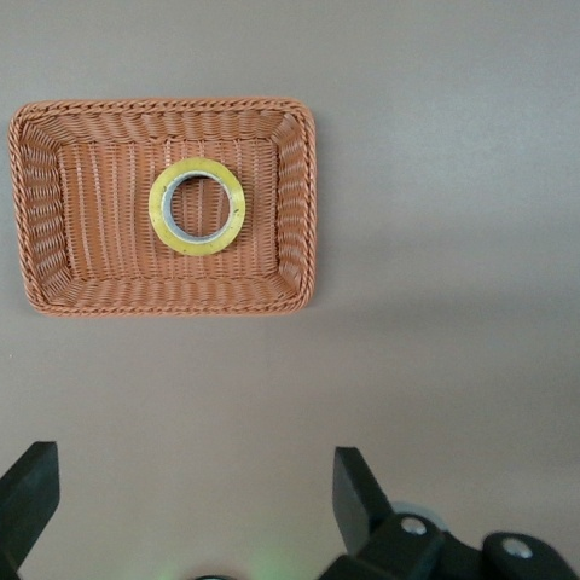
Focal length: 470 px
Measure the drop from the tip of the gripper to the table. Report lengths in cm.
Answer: 45.7
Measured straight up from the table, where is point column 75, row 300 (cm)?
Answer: 4.1
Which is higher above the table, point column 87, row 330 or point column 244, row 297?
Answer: point column 244, row 297
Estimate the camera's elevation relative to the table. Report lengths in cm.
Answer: 60.7
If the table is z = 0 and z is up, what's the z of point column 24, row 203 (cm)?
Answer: 5.8
